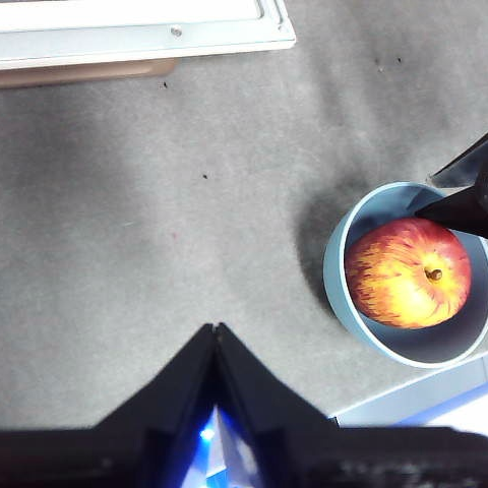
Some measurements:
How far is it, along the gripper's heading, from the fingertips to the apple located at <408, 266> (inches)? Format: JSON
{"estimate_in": 5.8}
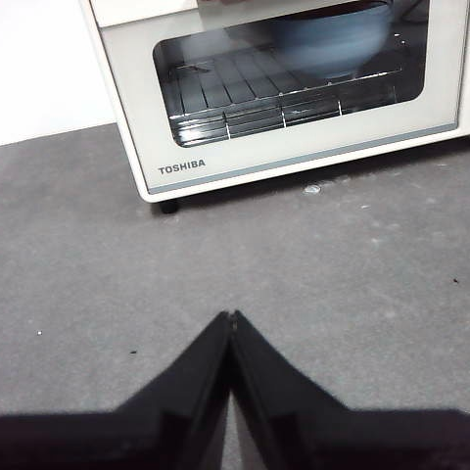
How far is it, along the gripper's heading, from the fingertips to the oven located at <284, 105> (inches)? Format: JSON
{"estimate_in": 11.1}
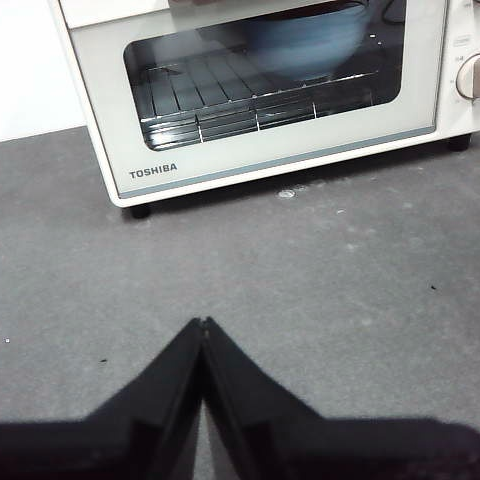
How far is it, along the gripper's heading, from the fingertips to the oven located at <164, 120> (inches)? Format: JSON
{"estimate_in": 10.6}
